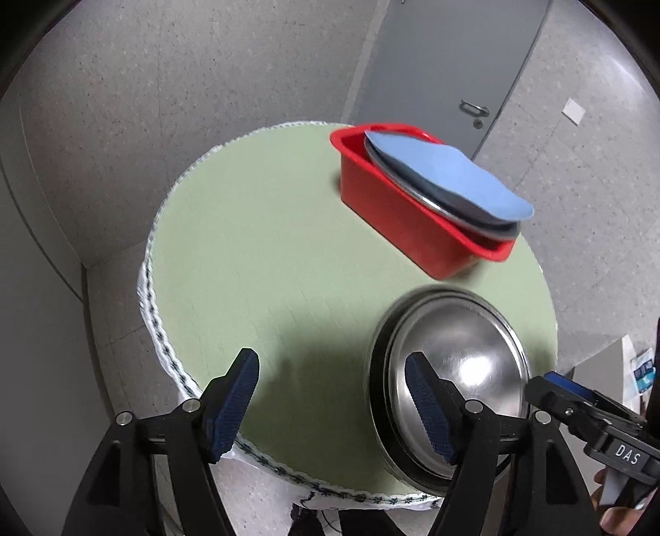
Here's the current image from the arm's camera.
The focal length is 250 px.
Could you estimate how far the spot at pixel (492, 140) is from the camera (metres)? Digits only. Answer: 0.794
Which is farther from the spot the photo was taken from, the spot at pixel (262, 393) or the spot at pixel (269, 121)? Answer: spot at pixel (269, 121)
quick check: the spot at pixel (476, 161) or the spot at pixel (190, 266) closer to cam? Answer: spot at pixel (190, 266)
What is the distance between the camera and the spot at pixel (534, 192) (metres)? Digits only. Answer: 0.732
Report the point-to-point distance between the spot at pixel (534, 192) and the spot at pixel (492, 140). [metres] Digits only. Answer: 0.281
